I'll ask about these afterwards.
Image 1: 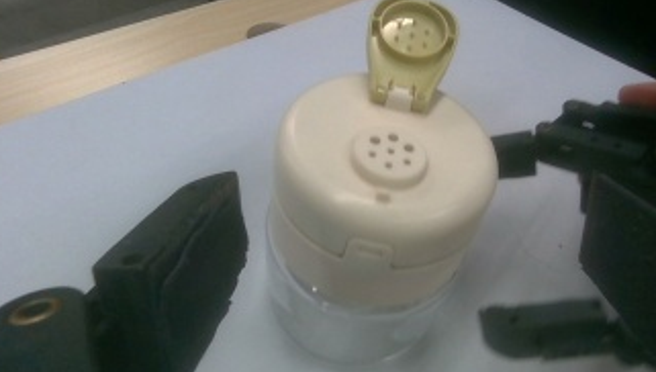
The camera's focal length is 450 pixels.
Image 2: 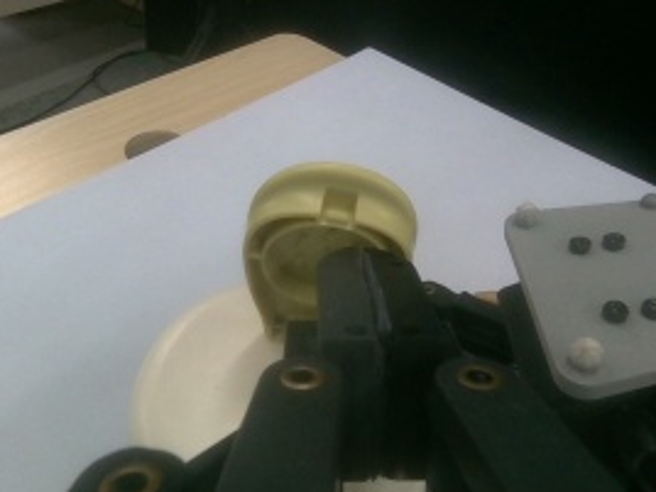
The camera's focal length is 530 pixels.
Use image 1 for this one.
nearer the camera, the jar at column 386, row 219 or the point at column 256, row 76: the jar at column 386, row 219
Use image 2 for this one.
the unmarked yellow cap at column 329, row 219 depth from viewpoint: 3.8 in
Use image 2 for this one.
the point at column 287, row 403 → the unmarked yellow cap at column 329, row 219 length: 1.6 in
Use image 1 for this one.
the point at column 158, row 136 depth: 11.7 in
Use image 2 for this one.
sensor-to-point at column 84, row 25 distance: 70.4 in
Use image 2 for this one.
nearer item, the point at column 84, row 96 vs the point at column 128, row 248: the point at column 128, row 248
